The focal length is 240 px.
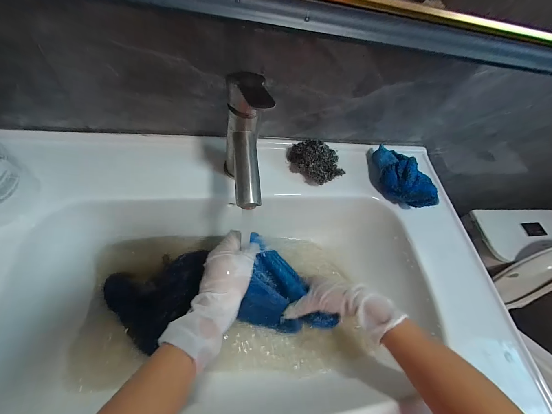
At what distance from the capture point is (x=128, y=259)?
1.329 ft

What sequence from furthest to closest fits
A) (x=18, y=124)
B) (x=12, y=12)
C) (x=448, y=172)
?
(x=448, y=172) > (x=18, y=124) > (x=12, y=12)

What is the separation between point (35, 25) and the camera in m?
0.269

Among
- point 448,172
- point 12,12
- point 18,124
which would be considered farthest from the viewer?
point 448,172

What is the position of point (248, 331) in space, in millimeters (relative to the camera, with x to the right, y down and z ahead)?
(-46, 213, 408)

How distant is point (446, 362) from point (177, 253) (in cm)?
42.0

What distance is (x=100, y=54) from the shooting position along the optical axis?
298 mm

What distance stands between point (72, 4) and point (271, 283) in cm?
42.3

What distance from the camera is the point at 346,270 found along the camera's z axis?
18.76 inches

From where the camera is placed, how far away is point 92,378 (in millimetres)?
323

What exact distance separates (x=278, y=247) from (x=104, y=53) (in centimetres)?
40.9

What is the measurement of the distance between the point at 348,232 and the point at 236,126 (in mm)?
301

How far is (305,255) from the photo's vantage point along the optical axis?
500mm

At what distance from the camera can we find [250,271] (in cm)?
32.2

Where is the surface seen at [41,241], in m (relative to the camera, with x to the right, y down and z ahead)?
(-0.339, 0.051, 0.346)

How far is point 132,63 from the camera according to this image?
30.6 cm

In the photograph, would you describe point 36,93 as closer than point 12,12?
No

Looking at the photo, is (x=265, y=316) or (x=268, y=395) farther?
(x=265, y=316)

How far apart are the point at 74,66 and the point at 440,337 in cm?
62.5

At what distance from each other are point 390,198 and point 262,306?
0.995 feet

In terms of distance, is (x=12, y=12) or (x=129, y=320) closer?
(x=12, y=12)

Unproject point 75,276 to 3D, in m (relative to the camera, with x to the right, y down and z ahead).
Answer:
(-0.338, 0.118, 0.404)

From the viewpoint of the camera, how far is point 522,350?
1.138 ft
